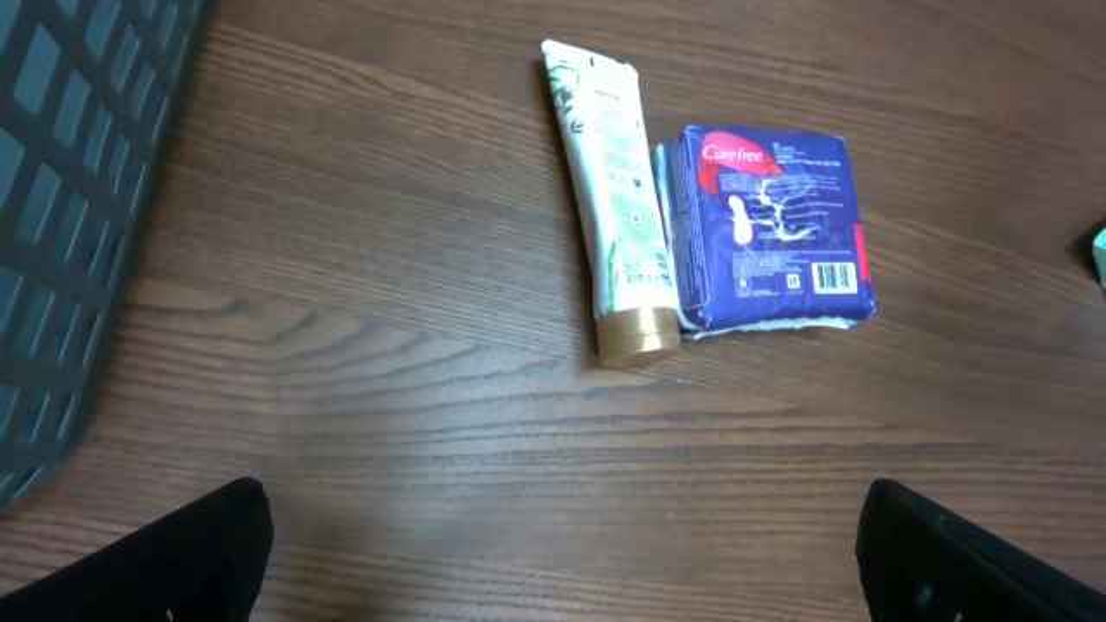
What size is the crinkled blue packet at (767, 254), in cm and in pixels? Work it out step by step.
Real span ≈ 12.5 cm
Edges: (746, 129), (780, 328)
Apparent span = sqrt((780 - 746)^2 + (328 - 129)^2) = 202 px
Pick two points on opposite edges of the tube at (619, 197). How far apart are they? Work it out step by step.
Real span ≈ 4.8 cm
Edges: (578, 205), (653, 192)
Apparent span = sqrt((653 - 578)^2 + (205 - 192)^2) = 76 px
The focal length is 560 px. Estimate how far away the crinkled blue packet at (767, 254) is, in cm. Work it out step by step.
Depth = focal length * real span / apparent span = 560 * 12.5 / 202 = 34.7 cm
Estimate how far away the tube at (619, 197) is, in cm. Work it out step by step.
Depth = focal length * real span / apparent span = 560 * 4.8 / 76 = 35.4 cm
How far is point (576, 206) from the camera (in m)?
0.368
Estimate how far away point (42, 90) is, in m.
0.186
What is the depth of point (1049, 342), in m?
0.450
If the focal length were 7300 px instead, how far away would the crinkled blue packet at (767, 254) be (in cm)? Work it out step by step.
Depth = focal length * real span / apparent span = 7300 * 12.5 / 202 = 451.7 cm
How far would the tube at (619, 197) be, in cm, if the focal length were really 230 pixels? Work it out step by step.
Depth = focal length * real span / apparent span = 230 * 4.8 / 76 = 14.5 cm
